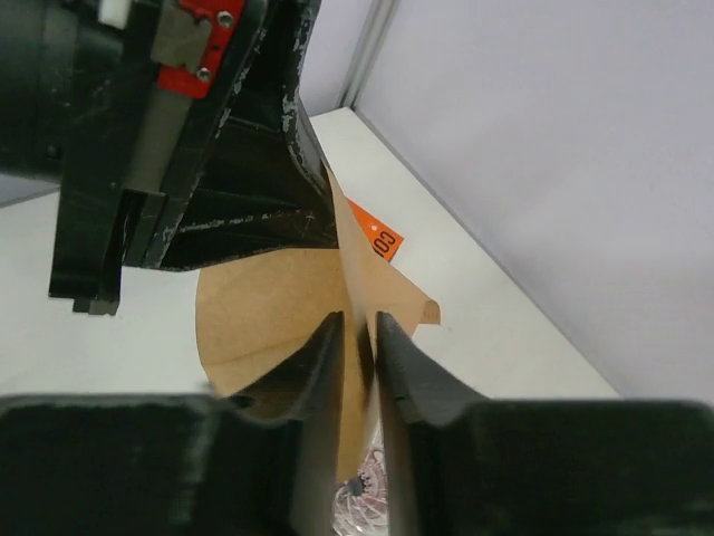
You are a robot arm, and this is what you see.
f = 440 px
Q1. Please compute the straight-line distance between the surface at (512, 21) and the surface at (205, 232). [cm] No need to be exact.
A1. 62

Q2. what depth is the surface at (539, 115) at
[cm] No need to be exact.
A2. 62

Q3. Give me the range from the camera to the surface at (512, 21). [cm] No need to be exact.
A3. 60

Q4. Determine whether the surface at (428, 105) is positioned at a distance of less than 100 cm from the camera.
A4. Yes

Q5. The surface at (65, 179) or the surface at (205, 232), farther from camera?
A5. surface at (205, 232)

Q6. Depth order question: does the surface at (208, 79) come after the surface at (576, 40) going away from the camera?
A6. No

